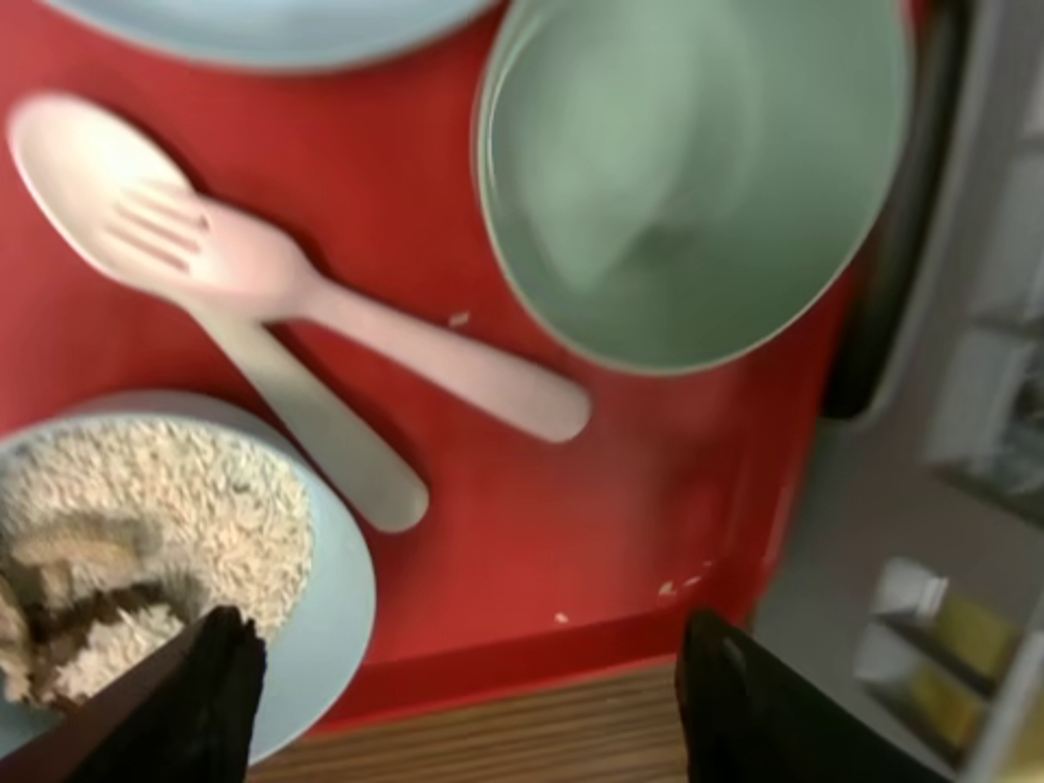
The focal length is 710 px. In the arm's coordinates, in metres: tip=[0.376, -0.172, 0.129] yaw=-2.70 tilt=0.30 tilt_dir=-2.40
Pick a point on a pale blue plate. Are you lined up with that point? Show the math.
Pale blue plate: at (253, 33)
Where the gripper would land: (343, 352)
Offset right in the picture ≈ -0.018 m
Offset up in the picture ≈ 0.085 m
Picture right, in the arm's axes = (cos(yaw), sin(yaw)) = (cos(-2.70), sin(-2.70)) = (-0.904, -0.427)
Picture up, in the arm's axes = (-sin(yaw), cos(yaw)) = (0.427, -0.904)
Move = offset right × picture right + offset up × picture up = -0.018 × (-0.904, -0.427) + 0.085 × (0.427, -0.904) = (0.053, -0.069) m
Target = tip + move = (0.376, -0.172) + (0.053, -0.069) = (0.429, -0.241) m
Length of the move = √(0.053² + (-0.069)²) = 0.087 m
Lined up (within 0.02 m)? 0.087 ≥ 0.02, so no
